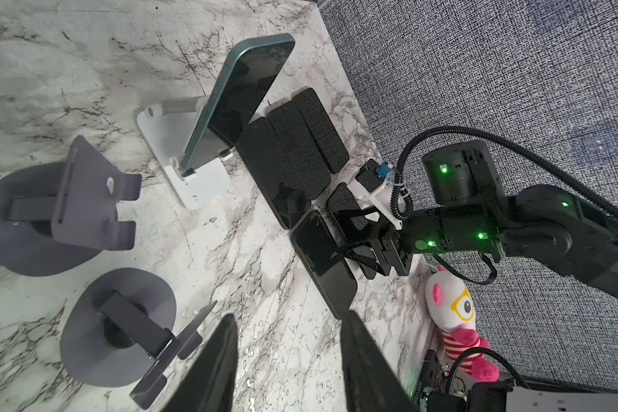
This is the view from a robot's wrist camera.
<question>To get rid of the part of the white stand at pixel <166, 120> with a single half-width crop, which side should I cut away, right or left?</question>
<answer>left</answer>
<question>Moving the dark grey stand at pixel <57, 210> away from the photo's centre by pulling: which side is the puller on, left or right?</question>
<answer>left</answer>
